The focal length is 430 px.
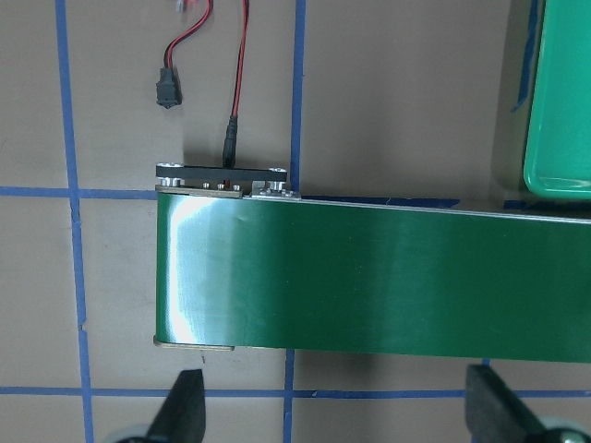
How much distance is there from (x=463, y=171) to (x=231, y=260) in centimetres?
27.4

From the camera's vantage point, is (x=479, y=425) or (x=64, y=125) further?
(x=64, y=125)

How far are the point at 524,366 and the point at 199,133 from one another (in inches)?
18.89

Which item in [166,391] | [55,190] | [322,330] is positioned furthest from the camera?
[166,391]

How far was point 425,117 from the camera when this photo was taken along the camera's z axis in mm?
466

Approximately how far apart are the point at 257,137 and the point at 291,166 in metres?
0.05

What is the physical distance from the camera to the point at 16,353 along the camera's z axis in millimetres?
499

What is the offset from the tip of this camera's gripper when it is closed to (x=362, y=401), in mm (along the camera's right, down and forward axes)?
(67, 163, 369)

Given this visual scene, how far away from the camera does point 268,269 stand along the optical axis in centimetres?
41.4

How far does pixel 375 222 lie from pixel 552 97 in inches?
9.81

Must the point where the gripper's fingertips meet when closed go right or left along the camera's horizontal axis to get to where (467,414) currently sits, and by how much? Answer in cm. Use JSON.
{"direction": "right", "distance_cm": 4.5}

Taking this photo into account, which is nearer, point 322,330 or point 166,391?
point 322,330

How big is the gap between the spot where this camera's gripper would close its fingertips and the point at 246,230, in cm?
25.9

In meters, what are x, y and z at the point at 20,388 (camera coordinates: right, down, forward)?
(-0.331, 0.197, 0.508)

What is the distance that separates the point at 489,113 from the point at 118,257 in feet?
1.45

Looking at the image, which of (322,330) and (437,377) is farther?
(437,377)

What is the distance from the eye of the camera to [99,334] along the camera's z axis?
499 mm

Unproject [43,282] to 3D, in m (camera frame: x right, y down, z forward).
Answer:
(-0.288, 0.068, 0.484)

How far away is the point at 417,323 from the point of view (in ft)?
1.41

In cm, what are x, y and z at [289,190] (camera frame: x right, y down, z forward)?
(-0.9, -3.5, 46.3)

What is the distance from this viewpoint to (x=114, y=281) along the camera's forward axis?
48.7cm

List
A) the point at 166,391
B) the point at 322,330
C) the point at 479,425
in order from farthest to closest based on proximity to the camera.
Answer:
the point at 166,391
the point at 322,330
the point at 479,425

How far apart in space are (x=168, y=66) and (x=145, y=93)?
3.7cm

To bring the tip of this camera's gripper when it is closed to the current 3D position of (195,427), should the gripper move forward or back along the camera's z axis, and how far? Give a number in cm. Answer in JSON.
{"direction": "back", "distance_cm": 2.7}

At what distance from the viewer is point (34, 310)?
1.608 feet

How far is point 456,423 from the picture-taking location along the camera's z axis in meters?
0.54

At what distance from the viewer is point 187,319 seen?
420 millimetres
